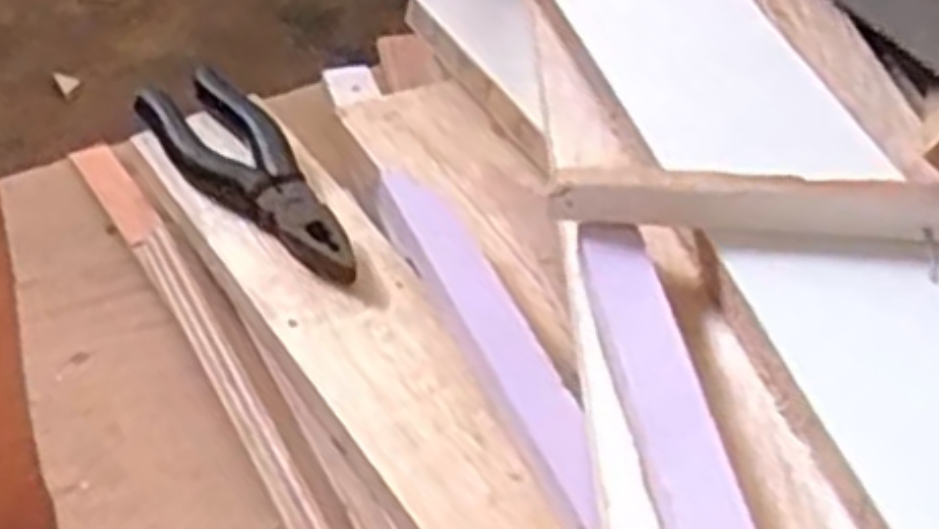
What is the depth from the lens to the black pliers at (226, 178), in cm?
54.7
